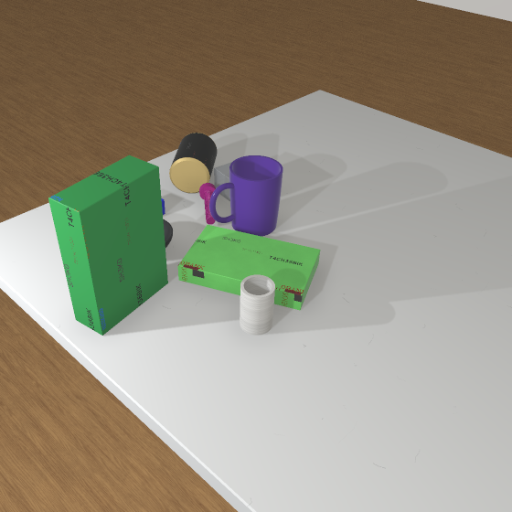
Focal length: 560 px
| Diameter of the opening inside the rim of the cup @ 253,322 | 3.7 cm |
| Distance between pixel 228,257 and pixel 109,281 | 19.5 cm |
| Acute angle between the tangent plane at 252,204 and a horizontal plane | 88° |
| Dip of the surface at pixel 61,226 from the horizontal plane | 90° |
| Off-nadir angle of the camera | 52° |
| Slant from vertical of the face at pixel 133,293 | 0° |
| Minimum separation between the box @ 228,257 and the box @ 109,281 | 1.7 cm |
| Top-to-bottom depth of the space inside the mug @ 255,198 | 10.7 cm |
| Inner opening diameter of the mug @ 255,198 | 7.8 cm |
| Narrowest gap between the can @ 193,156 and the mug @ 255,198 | 8.1 cm |
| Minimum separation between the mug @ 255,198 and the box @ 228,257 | 1.1 cm |
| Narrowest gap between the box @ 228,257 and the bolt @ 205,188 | 3.0 cm |
